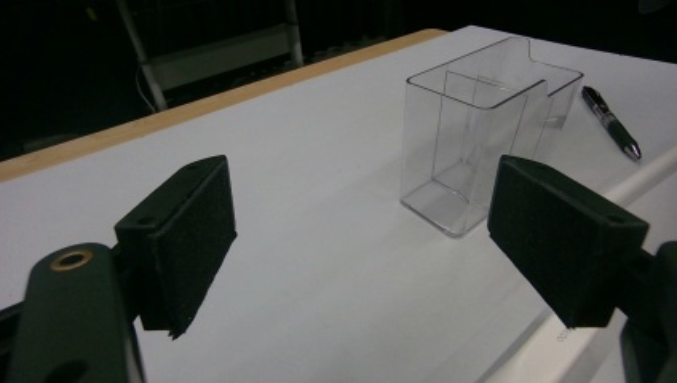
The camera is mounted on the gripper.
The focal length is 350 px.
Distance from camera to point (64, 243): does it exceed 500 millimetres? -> No
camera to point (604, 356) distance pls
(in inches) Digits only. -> 7.1
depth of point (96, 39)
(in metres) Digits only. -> 1.513
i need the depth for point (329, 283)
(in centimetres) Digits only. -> 23.0
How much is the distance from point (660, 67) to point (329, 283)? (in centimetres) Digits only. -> 53.6
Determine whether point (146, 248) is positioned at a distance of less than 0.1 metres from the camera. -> Yes
